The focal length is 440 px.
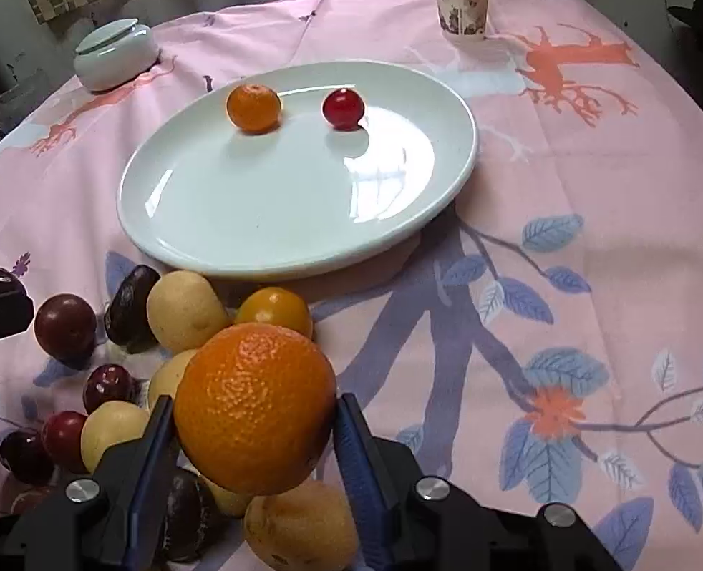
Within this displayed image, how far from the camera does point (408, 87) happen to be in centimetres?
32.9

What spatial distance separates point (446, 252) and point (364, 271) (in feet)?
0.156

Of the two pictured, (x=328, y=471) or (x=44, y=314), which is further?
(x=44, y=314)

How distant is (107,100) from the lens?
0.506 metres

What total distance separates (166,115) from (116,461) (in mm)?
441

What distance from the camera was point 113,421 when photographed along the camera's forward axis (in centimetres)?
16.1

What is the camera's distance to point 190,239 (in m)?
0.270

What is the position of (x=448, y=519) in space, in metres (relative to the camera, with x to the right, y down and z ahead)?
(0.018, 0.039, 0.067)

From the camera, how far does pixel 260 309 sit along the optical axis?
0.638ft

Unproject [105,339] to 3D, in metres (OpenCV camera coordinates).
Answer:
(-0.146, 0.033, 0.233)

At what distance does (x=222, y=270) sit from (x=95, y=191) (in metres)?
0.226

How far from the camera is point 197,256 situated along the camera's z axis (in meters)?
0.258

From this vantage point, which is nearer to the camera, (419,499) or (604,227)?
(419,499)

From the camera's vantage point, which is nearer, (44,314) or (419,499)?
(419,499)

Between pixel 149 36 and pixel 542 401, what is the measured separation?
678 millimetres

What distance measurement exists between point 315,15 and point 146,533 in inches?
25.77

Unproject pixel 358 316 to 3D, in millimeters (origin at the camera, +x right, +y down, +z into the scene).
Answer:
(4, 16, 223)

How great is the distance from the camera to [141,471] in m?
0.072

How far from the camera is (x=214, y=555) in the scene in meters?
0.149

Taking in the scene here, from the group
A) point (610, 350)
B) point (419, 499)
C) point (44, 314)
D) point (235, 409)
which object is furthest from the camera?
point (44, 314)

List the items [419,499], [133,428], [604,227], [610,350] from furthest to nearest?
[604,227] → [610,350] → [133,428] → [419,499]

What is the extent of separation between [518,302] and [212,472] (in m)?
0.171

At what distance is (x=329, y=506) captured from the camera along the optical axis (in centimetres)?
13.7
